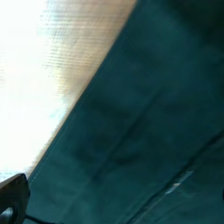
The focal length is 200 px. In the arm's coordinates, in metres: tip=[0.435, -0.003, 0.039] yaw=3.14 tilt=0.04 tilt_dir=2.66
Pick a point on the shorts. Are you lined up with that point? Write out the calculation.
Shorts: pixel (178, 124)
Where the gripper would land: (124, 131)
Gap right in the picture ~ 0.037 m
Gap up in the picture ~ 0.005 m
Picture right, in the arm's axes = (cos(yaw), sin(yaw)) = (cos(3.14), sin(3.14)) = (-1.000, 0.002)
Picture up, in the arm's axes = (-sin(yaw), cos(yaw)) = (-0.002, -1.000)
Move = gap right * picture right + gap up * picture up = 0.037 * (-1.000, 0.002) + 0.005 * (-0.002, -1.000) = (-0.037, -0.005) m
Goal = tip + move = (0.435, -0.003) + (-0.037, -0.005) = (0.398, -0.008) m
Length of the move = sqrt((-0.037)**2 + (-0.005)**2) = 0.037 m
Lined up (within 0.02 m)? 0.037 >= 0.02, so no
